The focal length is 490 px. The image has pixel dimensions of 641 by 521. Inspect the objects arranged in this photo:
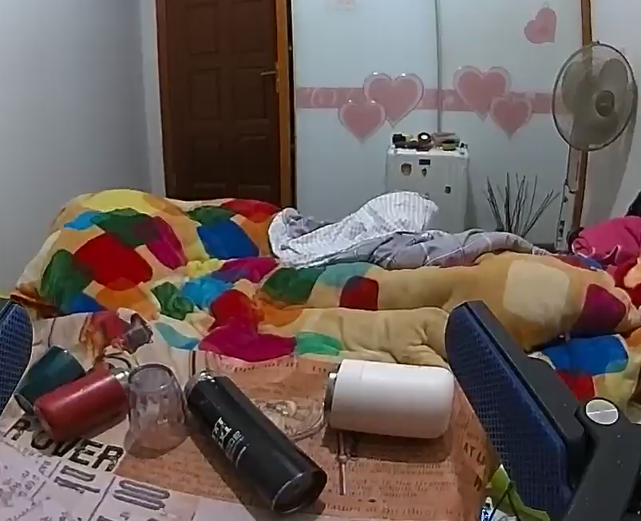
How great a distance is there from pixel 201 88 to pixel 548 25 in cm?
211.0

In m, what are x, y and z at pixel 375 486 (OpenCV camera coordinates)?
(0.067, 0.246, 0.496)

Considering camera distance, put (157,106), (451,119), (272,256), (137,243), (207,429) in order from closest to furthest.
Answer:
(207,429), (137,243), (272,256), (451,119), (157,106)

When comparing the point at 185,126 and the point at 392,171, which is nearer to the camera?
the point at 392,171

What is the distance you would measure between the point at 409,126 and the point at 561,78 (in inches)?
33.07

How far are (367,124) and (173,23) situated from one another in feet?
4.925

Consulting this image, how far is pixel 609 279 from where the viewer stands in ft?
2.904

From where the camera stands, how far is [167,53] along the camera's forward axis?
9.381 ft

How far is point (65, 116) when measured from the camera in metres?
2.087

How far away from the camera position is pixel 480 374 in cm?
10.9

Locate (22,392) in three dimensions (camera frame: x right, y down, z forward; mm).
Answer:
(-362, 184, 529)

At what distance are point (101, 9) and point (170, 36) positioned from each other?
0.609 m

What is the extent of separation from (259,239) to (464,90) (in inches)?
56.52

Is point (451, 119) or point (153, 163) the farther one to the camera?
point (153, 163)

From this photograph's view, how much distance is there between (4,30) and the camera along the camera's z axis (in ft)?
5.001

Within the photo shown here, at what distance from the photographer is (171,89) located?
9.679ft

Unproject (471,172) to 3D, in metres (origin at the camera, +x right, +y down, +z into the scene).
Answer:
(0.752, -0.403, 2.335)

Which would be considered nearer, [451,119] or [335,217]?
[451,119]

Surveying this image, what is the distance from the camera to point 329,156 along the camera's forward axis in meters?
2.410

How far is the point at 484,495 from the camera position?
478 millimetres

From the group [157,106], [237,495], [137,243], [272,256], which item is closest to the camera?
[237,495]

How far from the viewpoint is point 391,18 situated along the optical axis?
6.995 feet

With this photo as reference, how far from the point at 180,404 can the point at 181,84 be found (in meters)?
2.814
